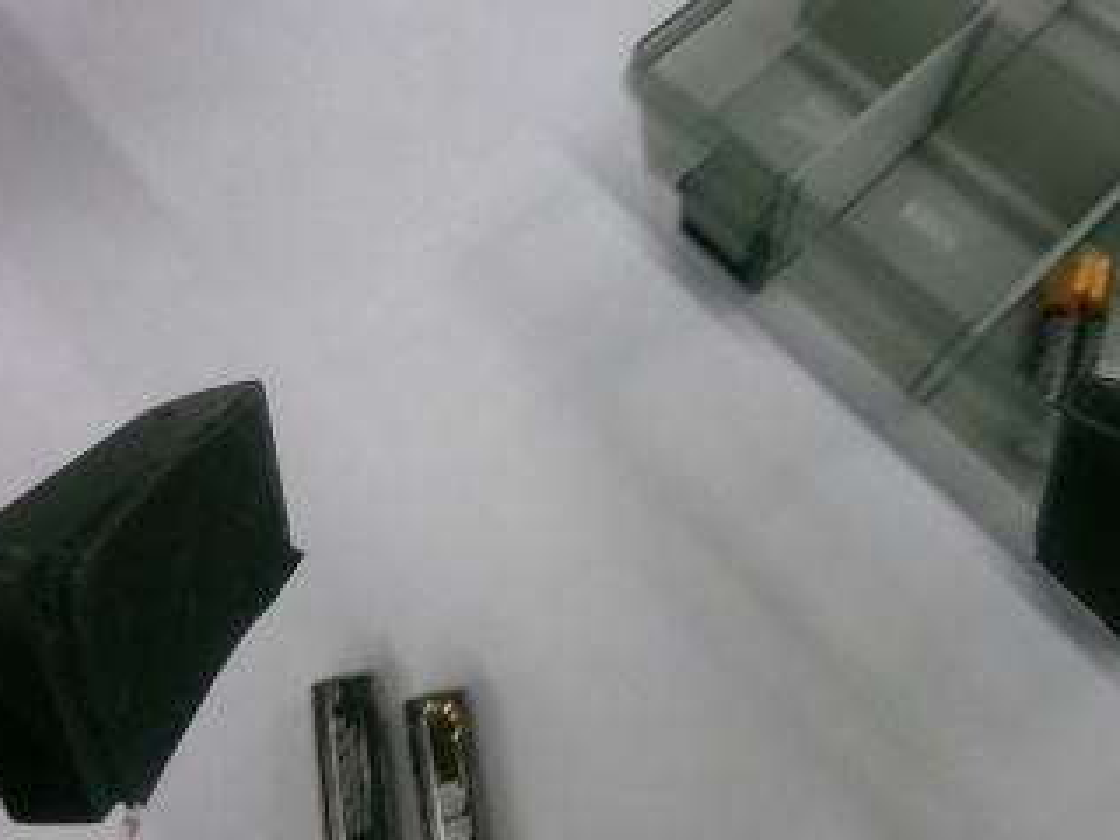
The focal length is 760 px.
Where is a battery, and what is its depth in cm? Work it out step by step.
Location: (439, 712)
Endpoints: (414, 773), (476, 763)
Apparent span = sqrt((476 - 414)^2 + (773 - 763)^2) = 63 px
Physical span ≈ 1.3 cm
Distance from the camera = focal length * physical span / apparent span = 760 * 1.3 / 63 = 15.7 cm
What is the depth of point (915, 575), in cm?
17.2
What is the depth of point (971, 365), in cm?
15.2
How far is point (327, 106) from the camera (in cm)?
22.4
